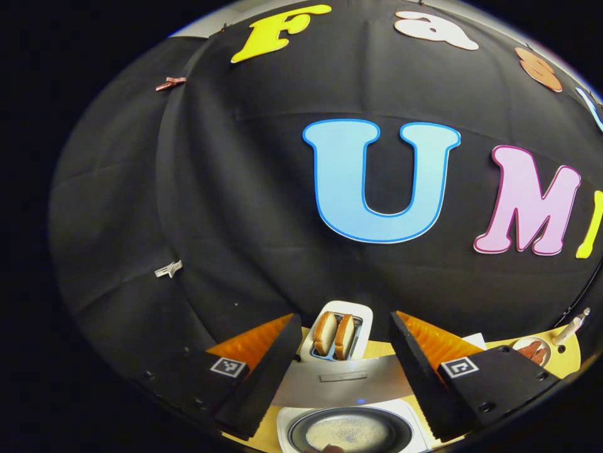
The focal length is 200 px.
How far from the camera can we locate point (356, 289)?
48.7cm

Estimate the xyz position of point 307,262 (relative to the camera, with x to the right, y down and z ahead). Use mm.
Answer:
(14, 105, 518)

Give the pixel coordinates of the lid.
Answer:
(342, 380)

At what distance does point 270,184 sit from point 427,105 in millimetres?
426

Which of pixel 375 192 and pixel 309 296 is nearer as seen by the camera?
pixel 375 192

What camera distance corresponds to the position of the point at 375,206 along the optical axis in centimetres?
41.4

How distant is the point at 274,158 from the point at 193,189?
287 mm

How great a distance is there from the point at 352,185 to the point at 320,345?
38.5cm

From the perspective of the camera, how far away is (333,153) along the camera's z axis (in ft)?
1.36

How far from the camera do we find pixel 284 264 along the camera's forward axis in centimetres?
54.3

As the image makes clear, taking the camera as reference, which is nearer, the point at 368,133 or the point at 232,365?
the point at 232,365

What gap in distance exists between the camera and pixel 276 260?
0.55 metres

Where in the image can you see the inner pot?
[351, 433]

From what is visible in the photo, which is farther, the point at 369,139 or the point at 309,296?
the point at 309,296

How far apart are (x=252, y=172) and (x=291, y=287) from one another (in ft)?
1.23

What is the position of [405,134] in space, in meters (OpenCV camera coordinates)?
(0.205, -0.221, 0.337)

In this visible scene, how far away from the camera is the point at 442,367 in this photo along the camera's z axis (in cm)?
5.2

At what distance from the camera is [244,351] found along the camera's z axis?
93 mm

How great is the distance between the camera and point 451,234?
35.8 cm
